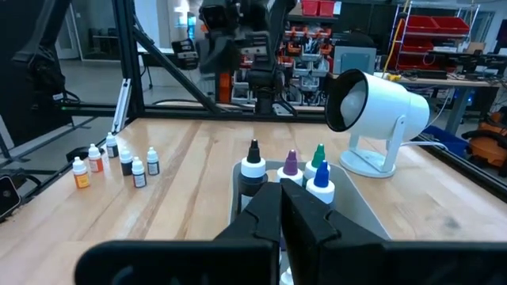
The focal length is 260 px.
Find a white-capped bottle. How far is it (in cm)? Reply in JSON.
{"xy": [152, 157], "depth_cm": 42.8}
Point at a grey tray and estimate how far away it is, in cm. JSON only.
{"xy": [349, 203], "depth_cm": 28.7}
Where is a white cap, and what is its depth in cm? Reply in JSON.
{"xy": [138, 167], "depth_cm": 39.3}
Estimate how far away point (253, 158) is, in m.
0.285
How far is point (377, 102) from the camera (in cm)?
39.6
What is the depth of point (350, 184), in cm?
28.9
